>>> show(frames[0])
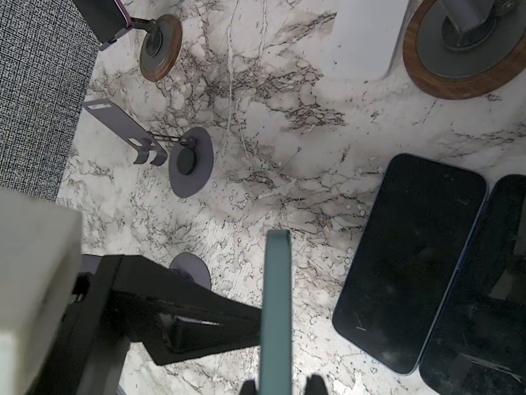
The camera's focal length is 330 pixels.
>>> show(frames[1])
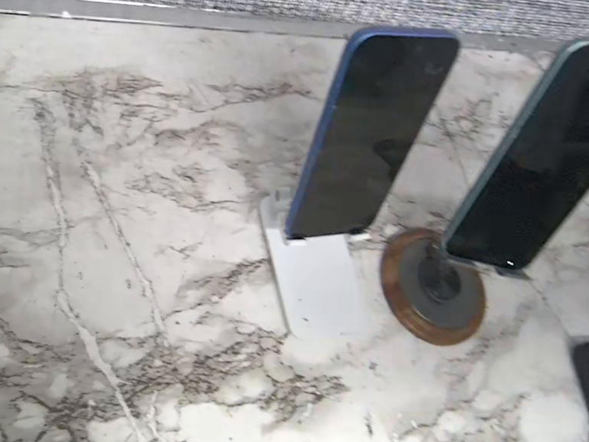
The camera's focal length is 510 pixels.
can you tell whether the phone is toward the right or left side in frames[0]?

right

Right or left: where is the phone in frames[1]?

right

